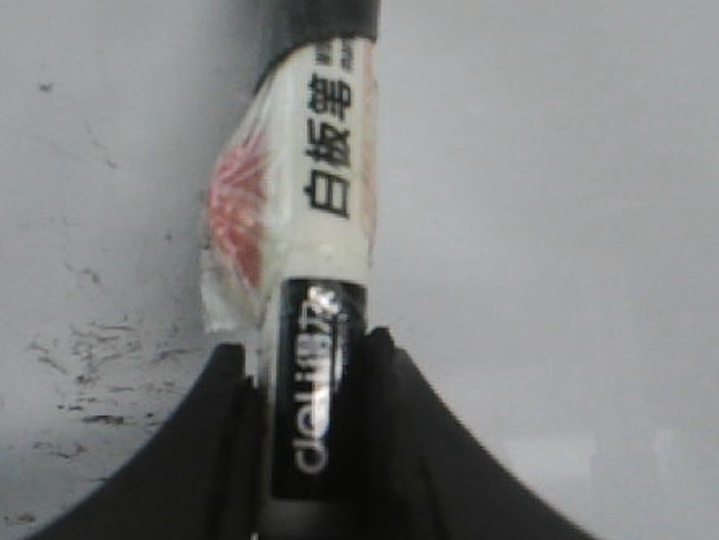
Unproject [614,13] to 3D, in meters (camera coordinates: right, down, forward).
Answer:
(0.049, -0.049, 0.154)

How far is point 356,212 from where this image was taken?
12.2 cm

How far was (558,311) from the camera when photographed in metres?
0.179

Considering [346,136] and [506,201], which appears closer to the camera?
[346,136]

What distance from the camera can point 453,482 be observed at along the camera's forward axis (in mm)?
85

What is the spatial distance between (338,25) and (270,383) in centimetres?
5.7

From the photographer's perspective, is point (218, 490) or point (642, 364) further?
point (642, 364)

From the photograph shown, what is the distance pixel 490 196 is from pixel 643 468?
0.267ft

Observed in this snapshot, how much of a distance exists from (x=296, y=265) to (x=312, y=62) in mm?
33

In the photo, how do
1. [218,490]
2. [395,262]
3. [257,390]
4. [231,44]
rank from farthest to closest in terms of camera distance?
[395,262], [231,44], [257,390], [218,490]

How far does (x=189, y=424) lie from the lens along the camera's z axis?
0.096 m

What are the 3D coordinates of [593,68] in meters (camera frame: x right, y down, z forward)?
(0.046, -0.040, 0.158)

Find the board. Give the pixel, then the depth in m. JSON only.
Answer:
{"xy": [637, 196], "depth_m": 0.170}

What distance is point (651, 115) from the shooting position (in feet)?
0.535

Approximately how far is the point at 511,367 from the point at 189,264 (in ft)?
0.249

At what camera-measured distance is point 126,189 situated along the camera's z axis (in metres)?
0.157

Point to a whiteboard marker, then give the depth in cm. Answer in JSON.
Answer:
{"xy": [317, 236], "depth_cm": 11.9}

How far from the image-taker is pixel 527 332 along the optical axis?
0.180m

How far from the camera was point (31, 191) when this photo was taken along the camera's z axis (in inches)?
6.07
